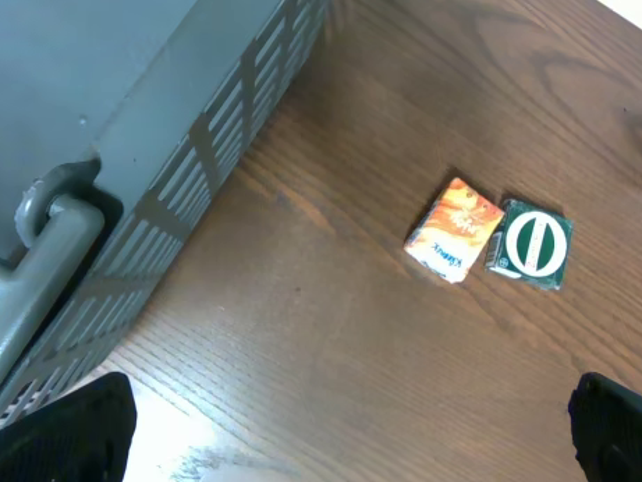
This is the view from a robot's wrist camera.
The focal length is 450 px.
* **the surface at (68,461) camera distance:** 8 cm.
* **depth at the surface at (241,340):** 37 cm.
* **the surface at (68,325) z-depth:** 19 cm.
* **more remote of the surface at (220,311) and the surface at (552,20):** The surface at (552,20).
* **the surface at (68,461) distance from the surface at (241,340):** 29 cm.
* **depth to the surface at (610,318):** 40 cm.
